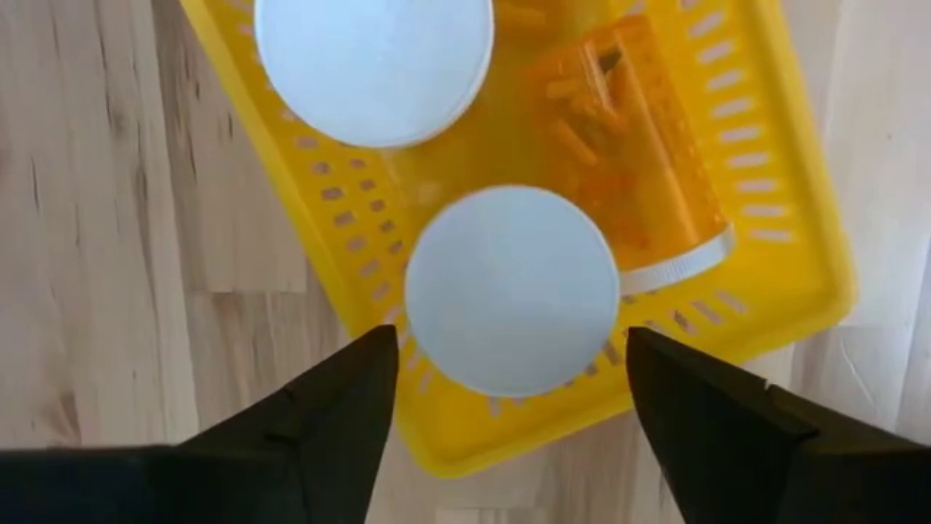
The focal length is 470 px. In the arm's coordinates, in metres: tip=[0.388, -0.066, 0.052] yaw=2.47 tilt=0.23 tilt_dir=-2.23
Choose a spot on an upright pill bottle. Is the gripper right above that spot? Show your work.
Upright pill bottle: pixel (509, 288)
Going straight down, the gripper lands at: (519, 344)
Error right in the image ≈ -0.003 m
Error up in the image ≈ 0.015 m
Image right, in the arm's axes = (cos(yaw), sin(yaw)) = (cos(2.47), sin(2.47)) = (-0.783, 0.622)
Image up, in the arm's axes = (-sin(yaw), cos(yaw)) = (-0.622, -0.783)
Move = error right × image right + error up × image up = -0.003 × (-0.783, 0.622) + 0.015 × (-0.622, -0.783) = (-0.007, -0.014) m
Target = tip + move = (0.388, -0.066) + (-0.007, -0.014) = (0.381, -0.080) m
Distance to move = √((-0.007)² + (-0.014)²) = 0.016 m
Lined up (within 0.02 m)? 0.016 < 0.02, so yes
